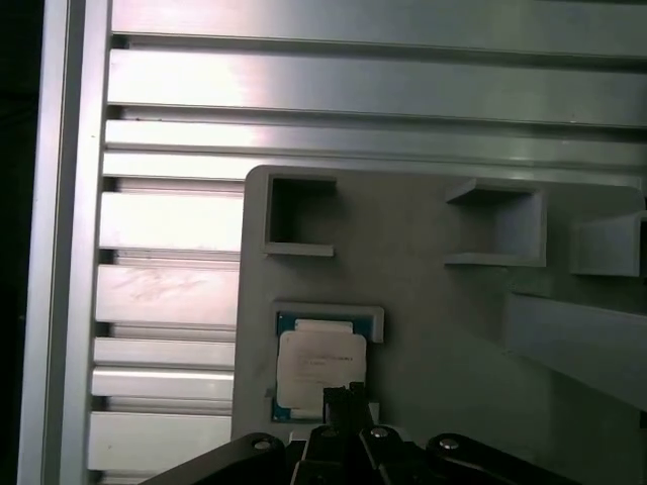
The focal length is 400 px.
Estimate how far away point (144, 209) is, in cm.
21.9
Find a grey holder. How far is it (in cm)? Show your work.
Position in the image: (608, 247)
Edges: (608, 218), (608, 275)
Size in pixels = 275 - 218 = 57 px
Actual size ≈ 2.7 cm
Depth = focal length × actual size / size in pixels = 400 × 2.7 / 57 = 18.9 cm
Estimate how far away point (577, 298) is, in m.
0.215
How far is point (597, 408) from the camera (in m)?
0.213
